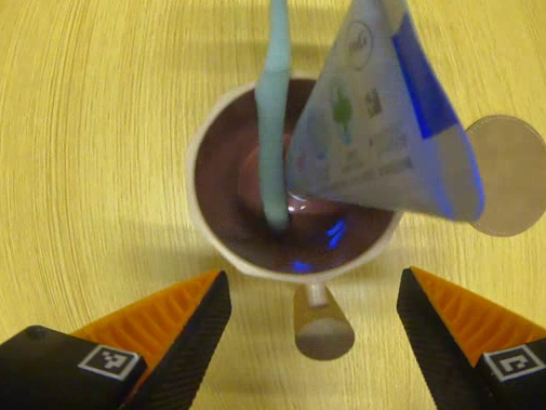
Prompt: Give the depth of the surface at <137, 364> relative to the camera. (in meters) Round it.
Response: Looks like 0.08 meters.

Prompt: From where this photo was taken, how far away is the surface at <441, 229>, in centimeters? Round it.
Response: Maybe 22 centimeters.

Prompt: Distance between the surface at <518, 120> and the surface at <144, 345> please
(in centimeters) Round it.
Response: Somewhere around 30 centimeters.

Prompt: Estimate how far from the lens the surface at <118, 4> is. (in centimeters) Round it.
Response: Approximately 21 centimeters.

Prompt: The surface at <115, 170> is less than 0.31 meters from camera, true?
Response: yes

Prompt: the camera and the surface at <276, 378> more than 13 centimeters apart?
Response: yes

